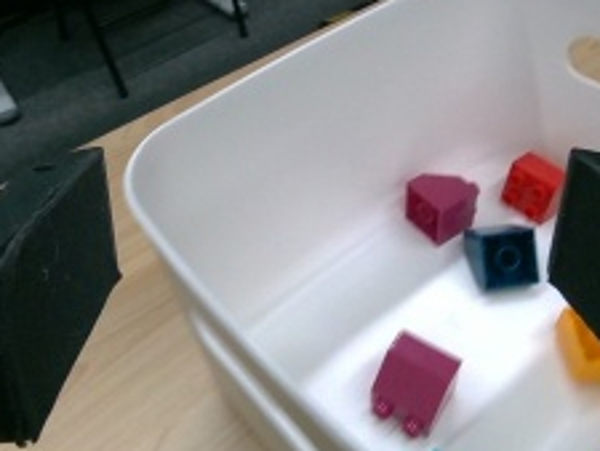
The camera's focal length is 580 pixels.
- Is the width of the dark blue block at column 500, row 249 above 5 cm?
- nope
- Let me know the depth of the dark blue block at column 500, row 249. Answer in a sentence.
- The dark blue block at column 500, row 249 sits 32.0 cm from the camera.
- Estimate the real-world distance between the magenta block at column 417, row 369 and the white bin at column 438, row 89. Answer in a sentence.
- Measured in 3D, the distance from the magenta block at column 417, row 369 to the white bin at column 438, row 89 is 16.3 cm.
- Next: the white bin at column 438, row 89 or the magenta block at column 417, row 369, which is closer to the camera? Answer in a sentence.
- Of the white bin at column 438, row 89 and the magenta block at column 417, row 369, the camera is closer to the magenta block.
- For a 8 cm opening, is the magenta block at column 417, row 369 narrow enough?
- yep
